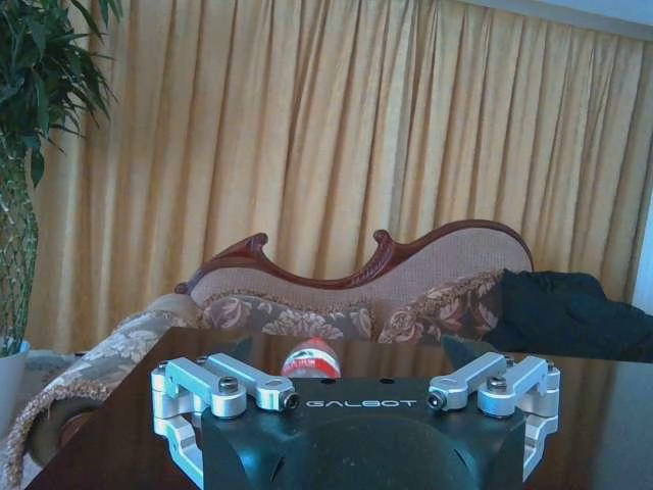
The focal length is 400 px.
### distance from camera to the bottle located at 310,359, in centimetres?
40.8 cm

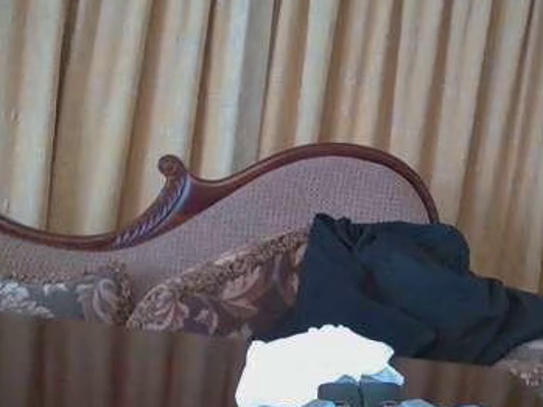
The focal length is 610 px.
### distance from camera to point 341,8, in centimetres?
228.7 cm

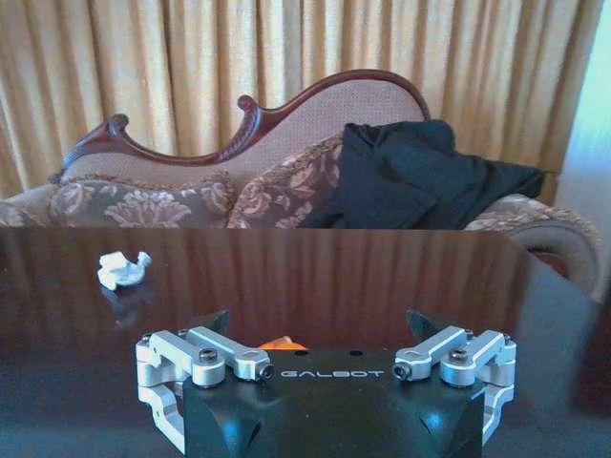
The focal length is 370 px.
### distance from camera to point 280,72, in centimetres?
198.2 cm

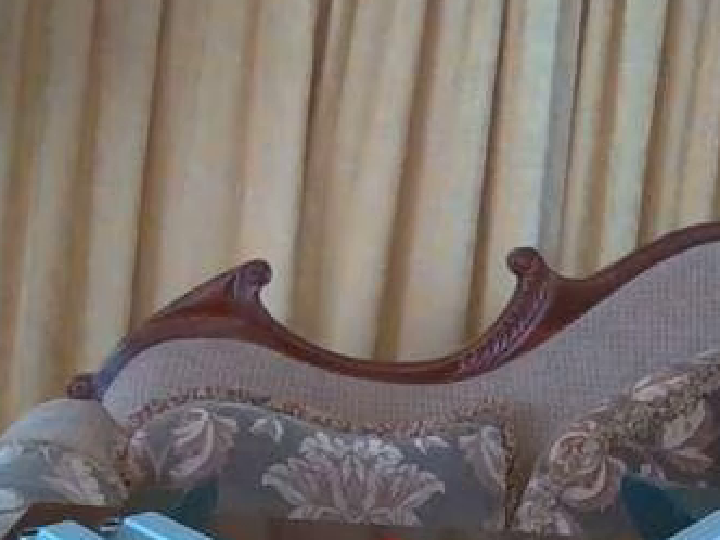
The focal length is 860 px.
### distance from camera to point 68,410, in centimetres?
159.3 cm

